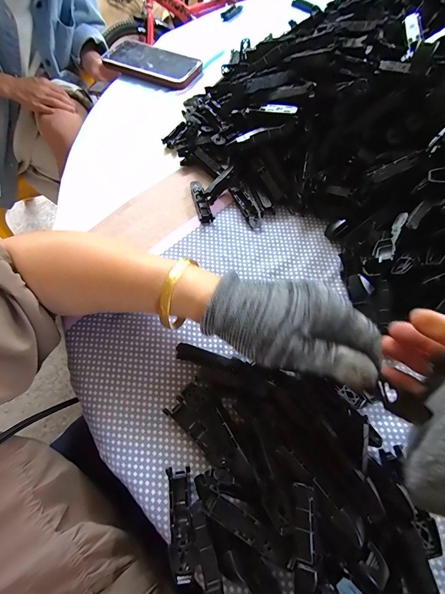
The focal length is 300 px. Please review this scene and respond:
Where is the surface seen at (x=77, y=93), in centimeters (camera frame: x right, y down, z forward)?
(-41.8, -58.5, 88.6)

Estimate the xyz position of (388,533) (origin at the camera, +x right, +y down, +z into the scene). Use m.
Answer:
(0.112, 0.160, 0.201)

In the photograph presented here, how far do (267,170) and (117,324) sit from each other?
0.247 m

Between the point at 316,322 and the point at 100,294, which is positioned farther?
the point at 100,294

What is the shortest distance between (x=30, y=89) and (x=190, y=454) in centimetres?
97.3

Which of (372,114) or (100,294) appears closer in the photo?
(100,294)

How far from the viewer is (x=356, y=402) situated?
0.841ft

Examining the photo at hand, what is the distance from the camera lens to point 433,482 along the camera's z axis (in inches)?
6.23

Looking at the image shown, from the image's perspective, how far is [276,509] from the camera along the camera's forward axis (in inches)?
7.62

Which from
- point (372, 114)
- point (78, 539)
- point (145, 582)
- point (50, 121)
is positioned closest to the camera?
point (78, 539)

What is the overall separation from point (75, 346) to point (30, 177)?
38.06 inches

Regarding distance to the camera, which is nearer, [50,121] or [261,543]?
[261,543]

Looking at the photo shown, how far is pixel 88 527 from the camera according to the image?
0.744ft

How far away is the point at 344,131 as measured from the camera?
337mm

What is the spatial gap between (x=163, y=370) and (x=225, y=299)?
0.369 feet

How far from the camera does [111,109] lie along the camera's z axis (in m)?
0.504

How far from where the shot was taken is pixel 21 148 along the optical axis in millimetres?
918

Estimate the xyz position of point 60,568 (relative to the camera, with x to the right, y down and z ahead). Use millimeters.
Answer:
(-108, 180, 194)

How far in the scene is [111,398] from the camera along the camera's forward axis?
261 mm

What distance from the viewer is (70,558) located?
20.2 centimetres

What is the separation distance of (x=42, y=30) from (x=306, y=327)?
1126 mm

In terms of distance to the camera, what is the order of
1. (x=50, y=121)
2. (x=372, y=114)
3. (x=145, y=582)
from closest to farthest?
(x=145, y=582) → (x=372, y=114) → (x=50, y=121)

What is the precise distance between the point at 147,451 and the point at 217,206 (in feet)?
0.893
